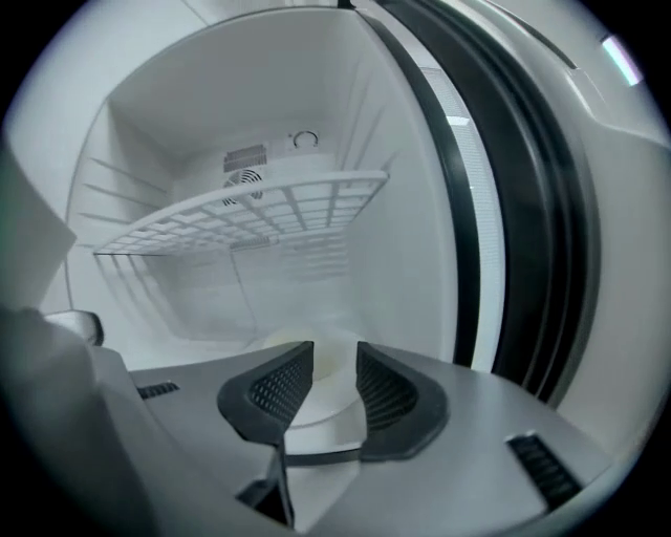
Please report the distance between the lens and point column 405, row 306. I need it in centimetres. Tell me briefly.
Estimated at 10.5 centimeters.
Next: point column 414, row 149 or point column 266, row 207, which is closer to the camera? Tell me briefly.
The closer one is point column 414, row 149.
I'd like the distance from the camera to point column 214, row 147. I need it in centimetres. Tell me briefly.
Estimated at 23.0 centimeters.
Please compare point column 411, row 362 and point column 328, row 132 and say which is nearer to the camera. Tell me briefly.
It looks like point column 411, row 362 is nearer.
Please tell me the depth of point column 315, row 309 as seen from the camera. I need it in centimetres. Tell me briefly.
27.1 centimeters or so.
Estimate how far point column 414, row 149 lies from point column 328, row 132 in the physical scene. I need it in centimetres. Tell me briefly.
The distance is about 26.8 centimeters.
